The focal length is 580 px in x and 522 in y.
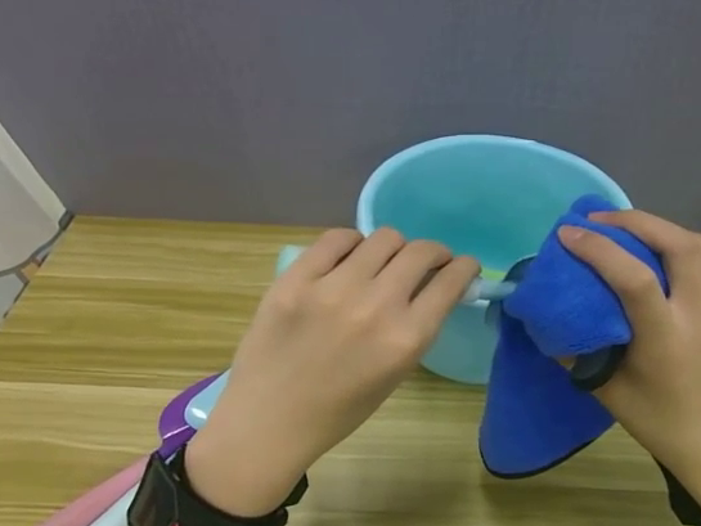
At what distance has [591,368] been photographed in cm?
26.4

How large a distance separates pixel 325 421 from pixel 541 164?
1.102 ft

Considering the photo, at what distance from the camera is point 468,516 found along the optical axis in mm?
447

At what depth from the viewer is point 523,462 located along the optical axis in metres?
0.364

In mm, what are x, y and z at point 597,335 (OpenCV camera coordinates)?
(110, 36, 245)

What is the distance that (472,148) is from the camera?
50.4 cm

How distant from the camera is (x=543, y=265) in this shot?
27.0 cm

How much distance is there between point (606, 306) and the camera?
248 mm

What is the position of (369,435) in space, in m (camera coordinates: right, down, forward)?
(0.018, 0.170, 0.515)

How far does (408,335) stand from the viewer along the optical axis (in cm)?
23.9

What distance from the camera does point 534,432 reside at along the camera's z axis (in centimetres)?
35.0

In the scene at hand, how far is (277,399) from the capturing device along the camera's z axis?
0.806 ft

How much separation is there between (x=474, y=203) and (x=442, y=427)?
230 mm

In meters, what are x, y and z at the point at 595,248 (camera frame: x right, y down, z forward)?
(0.113, -0.008, 0.255)

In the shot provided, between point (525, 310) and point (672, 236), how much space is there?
0.256 feet
